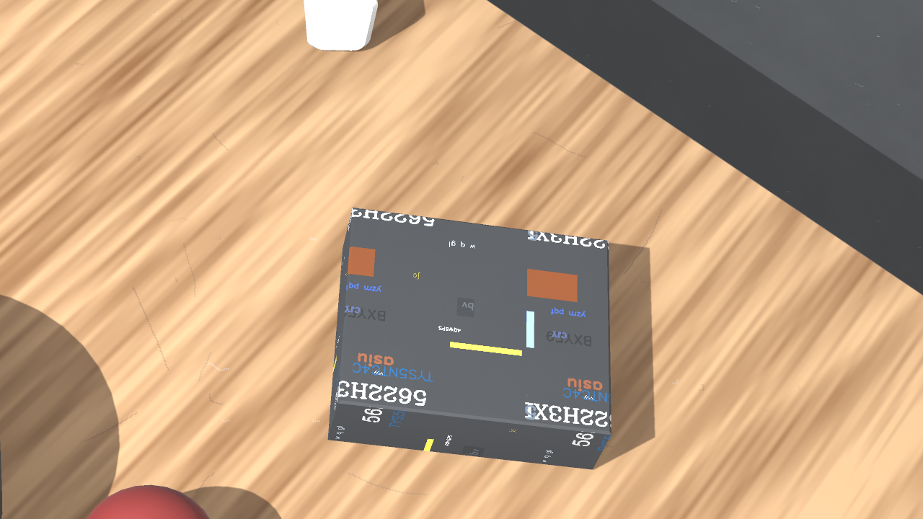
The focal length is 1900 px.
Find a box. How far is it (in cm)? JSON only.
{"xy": [472, 340], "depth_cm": 61.7}
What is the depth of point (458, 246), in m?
0.635
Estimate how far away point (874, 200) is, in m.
1.158
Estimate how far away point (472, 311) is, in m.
0.623
